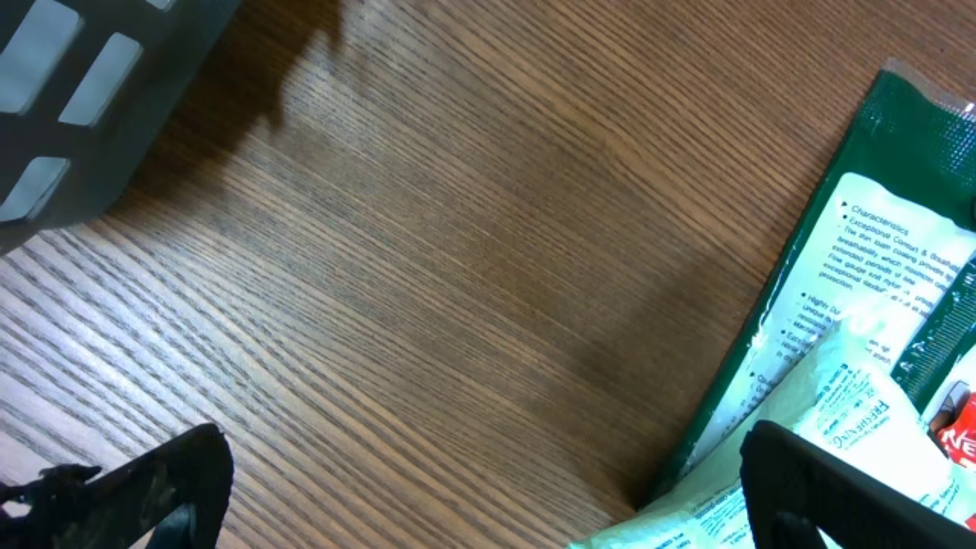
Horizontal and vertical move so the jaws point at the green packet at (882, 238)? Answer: Translate 13.9 centimetres to the right and 0.8 centimetres up.
